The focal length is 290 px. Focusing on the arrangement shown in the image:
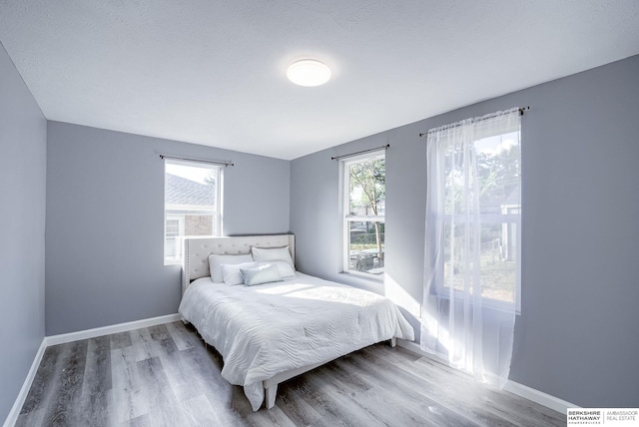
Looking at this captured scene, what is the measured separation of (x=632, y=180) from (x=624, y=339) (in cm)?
102

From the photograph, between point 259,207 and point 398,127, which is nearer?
point 398,127

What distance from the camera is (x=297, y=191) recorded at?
4.84 meters

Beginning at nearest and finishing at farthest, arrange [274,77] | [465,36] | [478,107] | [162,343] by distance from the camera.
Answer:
1. [465,36]
2. [274,77]
3. [478,107]
4. [162,343]

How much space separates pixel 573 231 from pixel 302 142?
2.98m

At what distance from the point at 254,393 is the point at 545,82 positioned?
3.17 m

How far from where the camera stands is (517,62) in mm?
1944

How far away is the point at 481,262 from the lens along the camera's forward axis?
244cm

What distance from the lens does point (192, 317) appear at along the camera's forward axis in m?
3.32

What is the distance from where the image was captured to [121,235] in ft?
11.5

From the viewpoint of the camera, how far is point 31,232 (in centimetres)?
247

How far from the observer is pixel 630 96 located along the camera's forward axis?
6.10ft

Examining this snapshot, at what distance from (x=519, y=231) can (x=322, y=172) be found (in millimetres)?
2635

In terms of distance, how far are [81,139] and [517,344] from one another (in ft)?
15.7

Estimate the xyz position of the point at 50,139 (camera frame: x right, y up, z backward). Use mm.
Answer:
(-2894, 800, -3109)

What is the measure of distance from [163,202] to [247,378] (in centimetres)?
270

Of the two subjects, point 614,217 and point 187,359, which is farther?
point 187,359

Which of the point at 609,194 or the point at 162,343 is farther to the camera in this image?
the point at 162,343

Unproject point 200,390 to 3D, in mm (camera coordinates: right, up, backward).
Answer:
(-957, -1421, -2318)

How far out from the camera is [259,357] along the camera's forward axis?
2.06 meters

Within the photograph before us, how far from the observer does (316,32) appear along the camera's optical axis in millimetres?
1641

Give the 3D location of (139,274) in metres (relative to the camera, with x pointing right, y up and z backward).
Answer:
(-2.25, -0.77, -3.61)

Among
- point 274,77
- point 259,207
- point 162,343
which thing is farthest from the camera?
point 259,207
